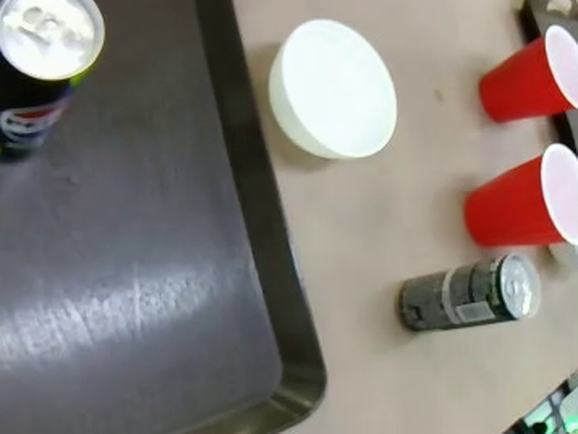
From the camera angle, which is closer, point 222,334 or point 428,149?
point 222,334

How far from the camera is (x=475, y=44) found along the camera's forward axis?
665 millimetres

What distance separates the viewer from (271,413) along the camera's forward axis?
386mm

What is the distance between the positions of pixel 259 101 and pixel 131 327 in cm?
20.1

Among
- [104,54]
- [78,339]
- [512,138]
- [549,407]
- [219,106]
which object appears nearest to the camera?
[78,339]

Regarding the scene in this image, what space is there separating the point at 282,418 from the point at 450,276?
0.575 feet

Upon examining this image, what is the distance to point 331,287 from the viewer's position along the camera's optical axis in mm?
456

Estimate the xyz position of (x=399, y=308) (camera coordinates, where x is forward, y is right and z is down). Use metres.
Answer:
(0.494, 0.094, 0.079)

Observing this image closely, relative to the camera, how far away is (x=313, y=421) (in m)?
0.417

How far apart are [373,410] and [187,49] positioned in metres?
0.315

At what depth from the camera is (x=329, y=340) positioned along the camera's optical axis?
44.3 cm

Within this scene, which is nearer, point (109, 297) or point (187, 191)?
point (109, 297)

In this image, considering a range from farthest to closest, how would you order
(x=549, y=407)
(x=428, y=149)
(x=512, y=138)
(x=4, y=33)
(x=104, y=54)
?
1. (x=549, y=407)
2. (x=512, y=138)
3. (x=428, y=149)
4. (x=104, y=54)
5. (x=4, y=33)

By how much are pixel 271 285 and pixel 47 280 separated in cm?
15.6

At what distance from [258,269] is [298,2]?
24.6 cm

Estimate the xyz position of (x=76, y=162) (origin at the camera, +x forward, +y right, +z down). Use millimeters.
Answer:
(355, -134, -34)

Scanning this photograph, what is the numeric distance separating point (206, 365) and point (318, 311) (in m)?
0.105

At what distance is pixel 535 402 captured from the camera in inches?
23.11

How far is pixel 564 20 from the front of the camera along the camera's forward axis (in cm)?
84.3

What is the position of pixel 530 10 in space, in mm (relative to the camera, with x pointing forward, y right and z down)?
(736, 327, -293)

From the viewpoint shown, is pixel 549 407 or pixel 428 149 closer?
pixel 428 149

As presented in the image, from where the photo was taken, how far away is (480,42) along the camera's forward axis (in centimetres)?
67.7

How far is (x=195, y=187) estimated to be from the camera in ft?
1.317
